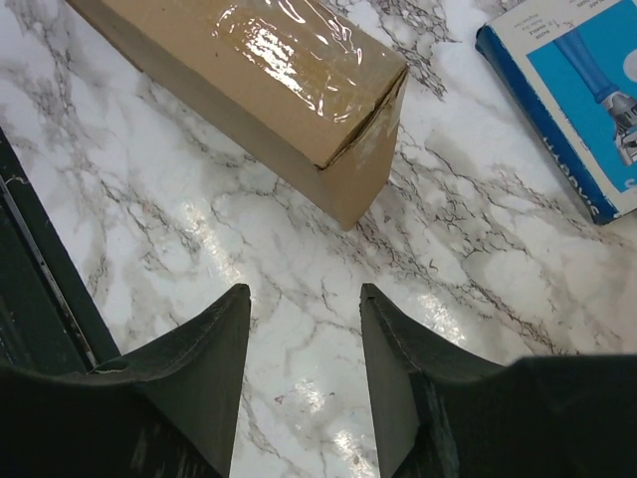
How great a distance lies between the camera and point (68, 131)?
397 millimetres

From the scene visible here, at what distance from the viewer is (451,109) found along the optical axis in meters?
0.347

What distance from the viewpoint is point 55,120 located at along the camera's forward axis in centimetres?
40.1

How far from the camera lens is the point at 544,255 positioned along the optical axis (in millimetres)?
324

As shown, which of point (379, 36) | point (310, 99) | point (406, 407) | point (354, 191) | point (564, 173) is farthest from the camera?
point (379, 36)

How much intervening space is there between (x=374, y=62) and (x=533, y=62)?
8.52 inches

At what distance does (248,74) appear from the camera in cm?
17.7

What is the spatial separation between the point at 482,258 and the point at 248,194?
0.706 ft

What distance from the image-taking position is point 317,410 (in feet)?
1.101

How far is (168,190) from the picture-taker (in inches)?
14.78

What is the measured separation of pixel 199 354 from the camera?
0.081 m

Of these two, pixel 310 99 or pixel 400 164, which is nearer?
pixel 310 99

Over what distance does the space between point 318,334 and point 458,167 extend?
19.0 centimetres

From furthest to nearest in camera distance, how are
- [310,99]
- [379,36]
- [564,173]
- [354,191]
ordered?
[379,36] → [564,173] → [354,191] → [310,99]

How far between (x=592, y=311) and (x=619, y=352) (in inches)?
1.44

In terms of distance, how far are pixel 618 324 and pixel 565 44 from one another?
0.754ft

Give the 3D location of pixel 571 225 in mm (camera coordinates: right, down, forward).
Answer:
(210, -13, 324)

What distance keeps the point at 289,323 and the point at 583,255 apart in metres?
0.255

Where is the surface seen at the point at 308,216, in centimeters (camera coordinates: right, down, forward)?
(-1.2, -2.2, 35.5)

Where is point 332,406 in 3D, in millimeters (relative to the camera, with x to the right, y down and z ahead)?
(10, 142, 334)

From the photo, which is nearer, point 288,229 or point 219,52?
point 219,52

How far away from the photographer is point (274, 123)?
0.173 metres

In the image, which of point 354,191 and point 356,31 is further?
point 354,191
